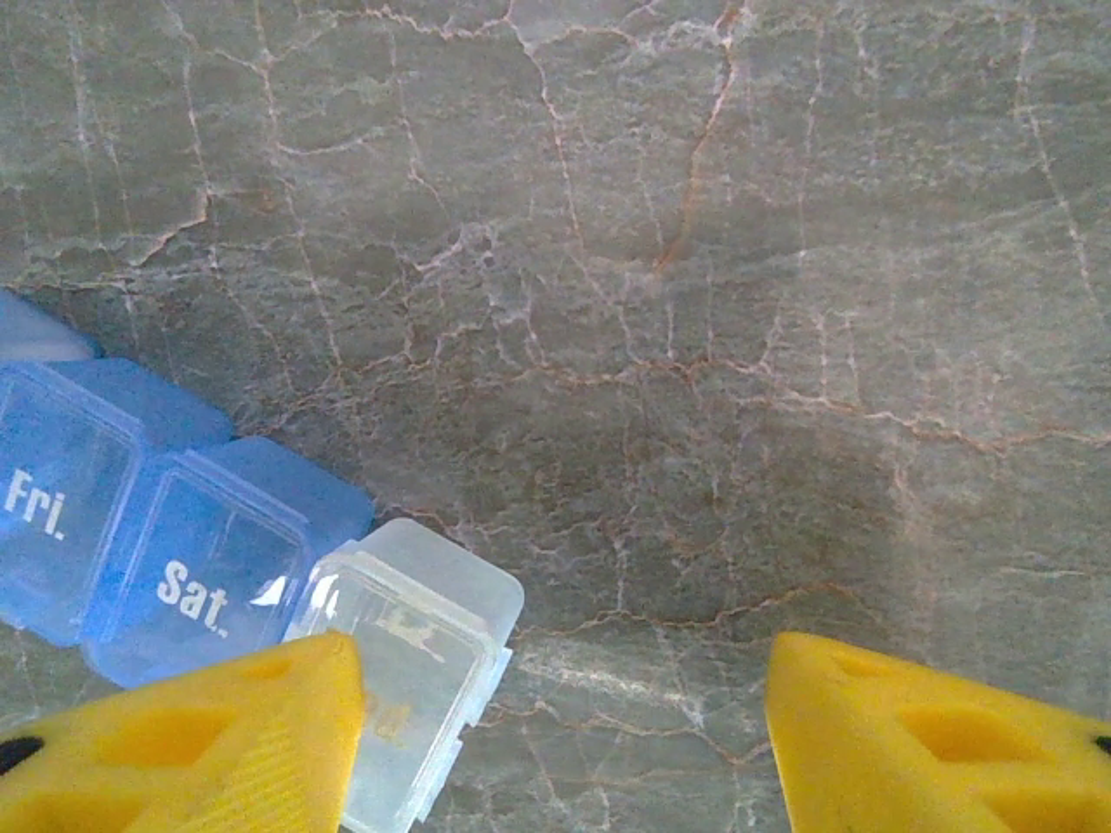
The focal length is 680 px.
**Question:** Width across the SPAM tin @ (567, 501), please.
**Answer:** This photo doesn't show any SPAM tin.

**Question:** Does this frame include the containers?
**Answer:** Yep.

